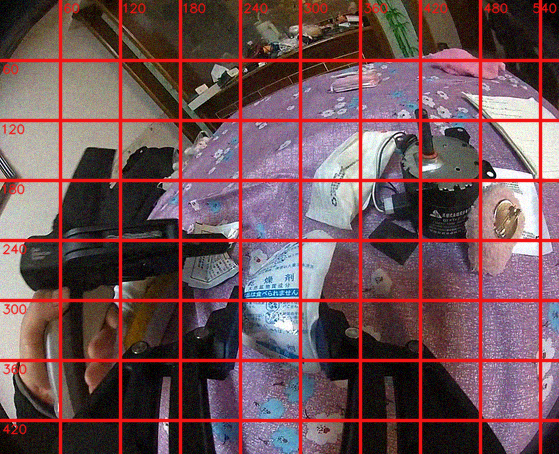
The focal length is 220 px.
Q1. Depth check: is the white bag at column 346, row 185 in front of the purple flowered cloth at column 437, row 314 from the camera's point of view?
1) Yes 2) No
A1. 2)

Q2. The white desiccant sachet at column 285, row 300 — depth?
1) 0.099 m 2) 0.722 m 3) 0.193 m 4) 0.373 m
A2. 1)

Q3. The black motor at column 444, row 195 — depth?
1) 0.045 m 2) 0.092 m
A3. 2)

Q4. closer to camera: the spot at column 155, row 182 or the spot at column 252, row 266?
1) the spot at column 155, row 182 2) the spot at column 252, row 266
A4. 2)

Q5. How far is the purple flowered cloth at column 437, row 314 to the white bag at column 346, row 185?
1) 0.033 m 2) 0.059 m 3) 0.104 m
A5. 3)

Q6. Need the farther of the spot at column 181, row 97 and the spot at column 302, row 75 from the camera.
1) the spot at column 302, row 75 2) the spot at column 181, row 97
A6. 2)

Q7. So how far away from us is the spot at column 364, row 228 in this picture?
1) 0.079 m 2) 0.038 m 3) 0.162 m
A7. 3)

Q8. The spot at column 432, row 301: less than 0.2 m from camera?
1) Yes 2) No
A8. 1)

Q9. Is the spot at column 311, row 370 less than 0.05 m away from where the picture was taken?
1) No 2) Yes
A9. 1)

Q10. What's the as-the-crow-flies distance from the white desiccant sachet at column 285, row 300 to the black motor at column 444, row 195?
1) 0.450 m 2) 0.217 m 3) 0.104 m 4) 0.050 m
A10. 3)

